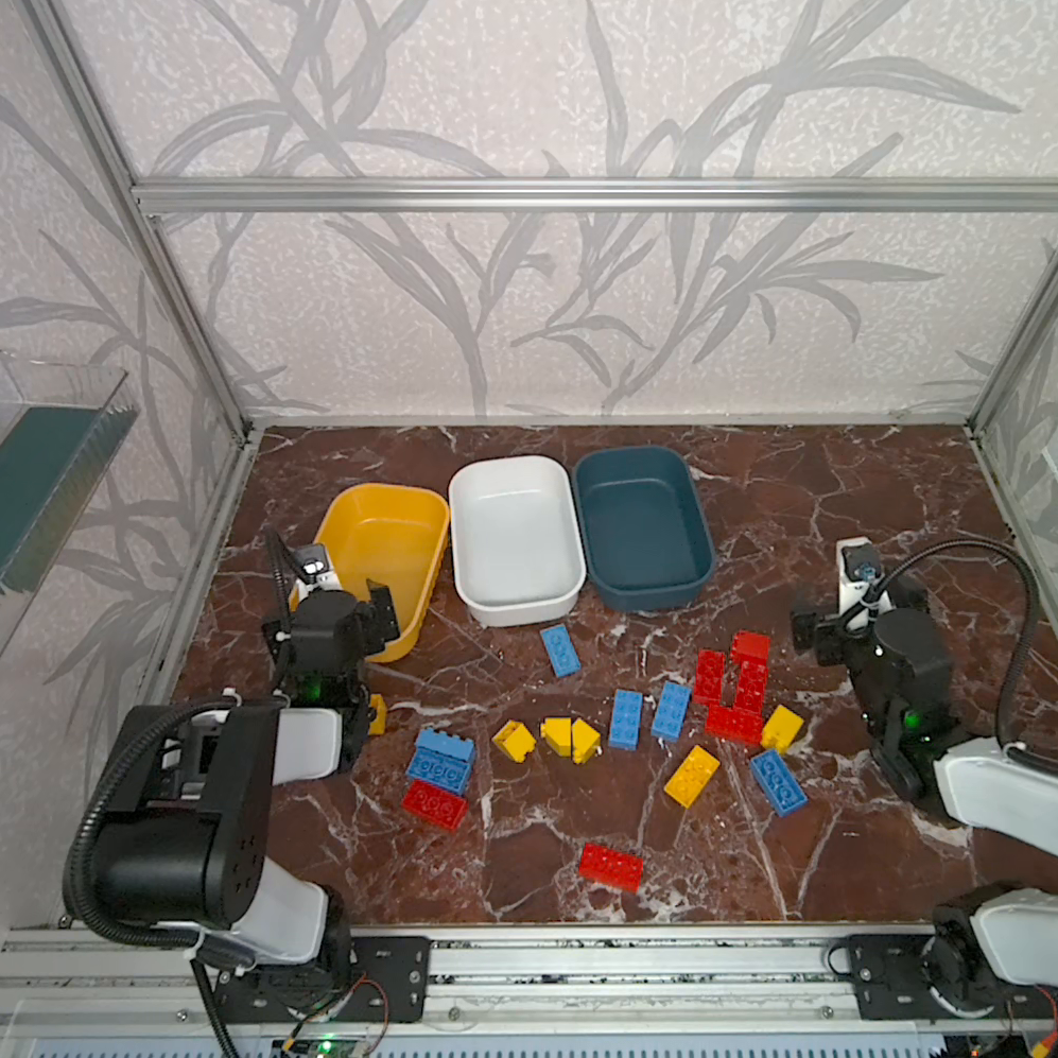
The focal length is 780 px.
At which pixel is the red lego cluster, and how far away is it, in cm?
(741, 721), 90.2 cm
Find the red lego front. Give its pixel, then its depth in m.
(597, 864), 0.805 m
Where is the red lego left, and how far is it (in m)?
(440, 807), 0.838 m
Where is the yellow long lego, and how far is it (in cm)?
(696, 768), 87.0 cm
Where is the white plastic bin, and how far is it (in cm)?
(519, 555), 106.9 cm
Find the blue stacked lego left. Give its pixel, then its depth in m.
(439, 759), 0.875 m
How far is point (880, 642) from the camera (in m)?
0.681
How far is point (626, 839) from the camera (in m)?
0.836
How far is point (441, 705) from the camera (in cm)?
93.1
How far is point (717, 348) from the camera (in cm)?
117.9
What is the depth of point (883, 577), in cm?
74.2
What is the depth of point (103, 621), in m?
0.942
